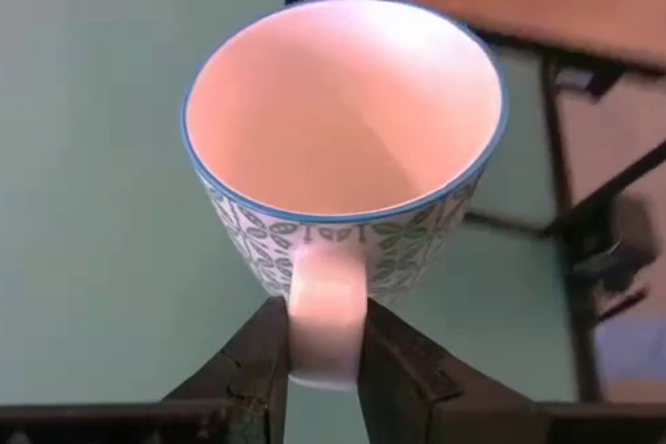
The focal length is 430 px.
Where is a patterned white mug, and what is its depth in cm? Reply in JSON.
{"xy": [344, 113], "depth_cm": 14.7}
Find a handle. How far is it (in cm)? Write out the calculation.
Pixel: (328, 290)
Edges: (327, 247), (327, 388)
Size in pixels = 388 - 247 = 141 px
Real size ≈ 3.3 cm
Depth = focal length · real size / size in pixels = 430 · 3.3 / 141 = 10.1 cm
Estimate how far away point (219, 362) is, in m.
0.071
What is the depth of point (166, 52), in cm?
34.6
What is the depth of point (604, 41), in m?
0.164
